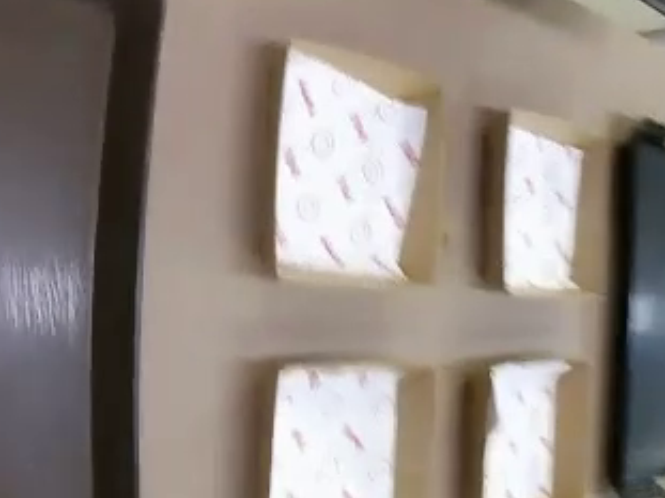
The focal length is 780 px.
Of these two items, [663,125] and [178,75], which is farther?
[663,125]

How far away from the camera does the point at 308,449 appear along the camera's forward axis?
0.494 meters

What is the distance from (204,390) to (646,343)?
0.489m

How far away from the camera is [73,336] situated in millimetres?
399

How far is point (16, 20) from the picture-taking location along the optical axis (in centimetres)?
37.6

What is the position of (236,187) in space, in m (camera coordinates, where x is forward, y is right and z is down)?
(0.465, -0.059, -0.037)

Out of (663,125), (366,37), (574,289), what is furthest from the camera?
(663,125)

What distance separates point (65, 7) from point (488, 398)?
1.305ft

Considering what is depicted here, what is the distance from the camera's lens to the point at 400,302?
54.3cm

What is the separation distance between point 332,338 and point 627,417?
14.02 inches

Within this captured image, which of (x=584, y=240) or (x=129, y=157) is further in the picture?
(x=584, y=240)

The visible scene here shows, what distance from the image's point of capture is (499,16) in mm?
612

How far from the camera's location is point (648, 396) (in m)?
0.741

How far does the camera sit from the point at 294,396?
1.597 feet

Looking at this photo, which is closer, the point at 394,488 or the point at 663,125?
the point at 394,488

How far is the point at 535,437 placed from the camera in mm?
635

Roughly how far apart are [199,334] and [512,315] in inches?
11.01

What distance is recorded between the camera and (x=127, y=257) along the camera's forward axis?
0.401m

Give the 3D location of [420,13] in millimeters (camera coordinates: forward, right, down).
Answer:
(557, 62, -176)

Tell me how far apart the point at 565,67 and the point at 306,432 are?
1.320 ft

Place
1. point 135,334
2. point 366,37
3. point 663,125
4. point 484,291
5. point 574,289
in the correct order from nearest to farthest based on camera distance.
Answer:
point 135,334 < point 366,37 < point 484,291 < point 574,289 < point 663,125

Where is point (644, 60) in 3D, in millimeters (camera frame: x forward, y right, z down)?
(756, 325, -203)

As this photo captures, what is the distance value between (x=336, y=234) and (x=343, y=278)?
31 millimetres
